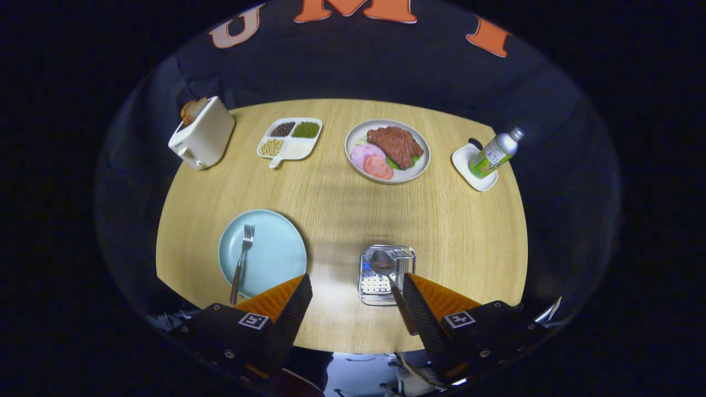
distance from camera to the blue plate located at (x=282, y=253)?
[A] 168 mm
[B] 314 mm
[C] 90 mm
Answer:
[B] 314 mm
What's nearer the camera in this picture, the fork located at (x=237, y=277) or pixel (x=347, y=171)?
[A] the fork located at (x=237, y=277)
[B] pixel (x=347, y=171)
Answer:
[A] the fork located at (x=237, y=277)
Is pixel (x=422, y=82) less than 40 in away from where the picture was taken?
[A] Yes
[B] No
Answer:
[A] Yes
